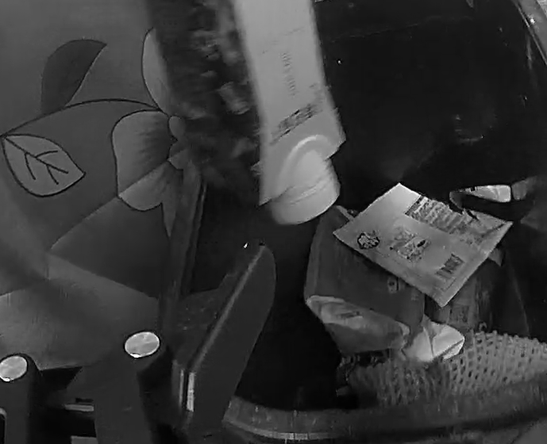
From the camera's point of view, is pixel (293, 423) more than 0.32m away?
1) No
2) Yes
1) No
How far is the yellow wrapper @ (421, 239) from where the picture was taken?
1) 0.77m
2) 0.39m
2) 0.39m
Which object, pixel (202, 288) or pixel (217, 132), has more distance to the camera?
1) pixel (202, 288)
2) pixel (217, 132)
1) pixel (202, 288)
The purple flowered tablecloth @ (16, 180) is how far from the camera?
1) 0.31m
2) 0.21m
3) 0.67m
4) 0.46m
2) 0.21m
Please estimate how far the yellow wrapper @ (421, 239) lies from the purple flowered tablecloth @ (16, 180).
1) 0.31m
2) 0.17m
1) 0.31m
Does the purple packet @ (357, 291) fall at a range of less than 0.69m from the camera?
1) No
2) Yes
2) Yes
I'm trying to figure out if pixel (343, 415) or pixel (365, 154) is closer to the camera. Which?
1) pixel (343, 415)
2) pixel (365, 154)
1) pixel (343, 415)
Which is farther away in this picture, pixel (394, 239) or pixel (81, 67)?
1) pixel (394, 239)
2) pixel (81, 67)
1) pixel (394, 239)
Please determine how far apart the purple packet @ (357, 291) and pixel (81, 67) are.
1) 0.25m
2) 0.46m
1) 0.25m
